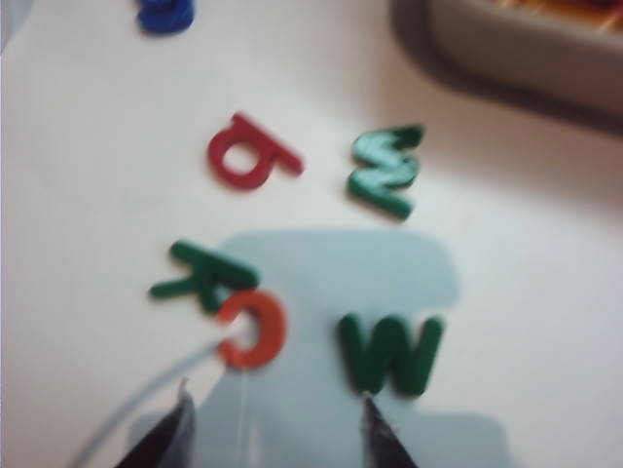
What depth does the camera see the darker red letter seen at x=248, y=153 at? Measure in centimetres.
16.1 cm
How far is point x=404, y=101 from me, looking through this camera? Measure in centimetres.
16.3 cm
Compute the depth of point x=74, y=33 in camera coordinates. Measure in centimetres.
17.7 cm
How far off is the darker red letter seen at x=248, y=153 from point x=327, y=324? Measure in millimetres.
67 mm
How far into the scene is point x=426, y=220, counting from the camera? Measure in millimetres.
152 mm
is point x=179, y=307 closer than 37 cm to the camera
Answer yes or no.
yes
